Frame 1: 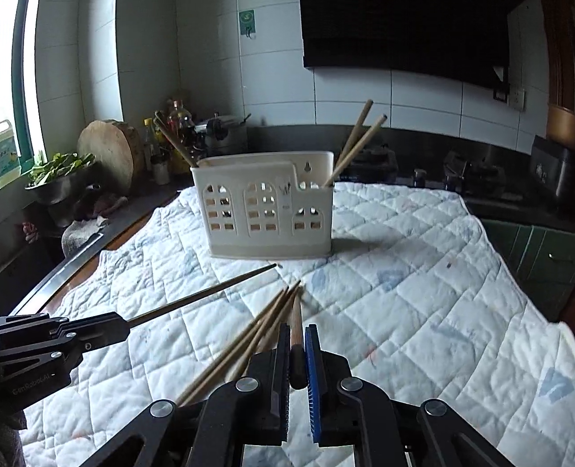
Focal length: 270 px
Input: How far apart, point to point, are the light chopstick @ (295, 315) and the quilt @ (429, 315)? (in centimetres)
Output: distance from the light chopstick @ (295, 315) to the quilt @ (429, 315) is roughly 15.7 cm
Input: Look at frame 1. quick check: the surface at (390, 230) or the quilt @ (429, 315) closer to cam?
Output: For the surface at (390, 230) versus the quilt @ (429, 315), closer to the camera is the quilt @ (429, 315).
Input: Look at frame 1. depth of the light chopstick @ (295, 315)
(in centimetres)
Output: Looking through the camera, the light chopstick @ (295, 315) is about 28.6 cm away.
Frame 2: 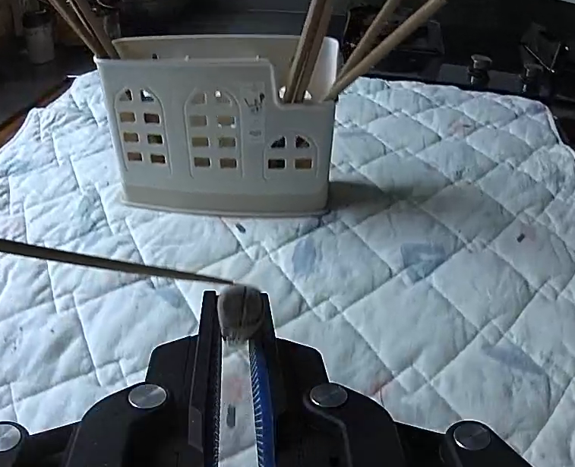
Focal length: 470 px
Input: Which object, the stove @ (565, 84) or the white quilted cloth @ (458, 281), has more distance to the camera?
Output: Between the stove @ (565, 84) and the white quilted cloth @ (458, 281), the more distant from the lens is the stove.
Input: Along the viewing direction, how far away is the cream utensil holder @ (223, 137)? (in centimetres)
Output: From where the picture was taken, the cream utensil holder @ (223, 137) is about 36.3 cm away.
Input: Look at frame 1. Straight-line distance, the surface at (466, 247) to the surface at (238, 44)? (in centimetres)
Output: Going straight from the surface at (466, 247) to the surface at (238, 44) covers 121.0 cm.
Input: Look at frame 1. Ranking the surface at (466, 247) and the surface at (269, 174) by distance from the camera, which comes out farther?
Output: When the surface at (466, 247) and the surface at (269, 174) are compared by camera distance, the farther is the surface at (466, 247).
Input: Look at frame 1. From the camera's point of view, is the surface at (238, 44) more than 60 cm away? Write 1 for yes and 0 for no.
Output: 1
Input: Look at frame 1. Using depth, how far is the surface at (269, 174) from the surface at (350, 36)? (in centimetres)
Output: Taking depth into account, the surface at (269, 174) and the surface at (350, 36) are 92.6 cm apart.
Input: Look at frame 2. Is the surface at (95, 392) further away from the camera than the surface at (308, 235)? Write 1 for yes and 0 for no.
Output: 0
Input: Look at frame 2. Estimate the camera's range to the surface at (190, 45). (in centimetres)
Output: Measured from the camera, the surface at (190, 45) is 37.2 cm away.
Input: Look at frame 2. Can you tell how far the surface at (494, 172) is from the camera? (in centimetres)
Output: Seen from the camera, the surface at (494, 172) lies at a depth of 47.5 cm.
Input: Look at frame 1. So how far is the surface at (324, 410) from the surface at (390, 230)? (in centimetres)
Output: The distance of the surface at (324, 410) from the surface at (390, 230) is about 43.1 cm.
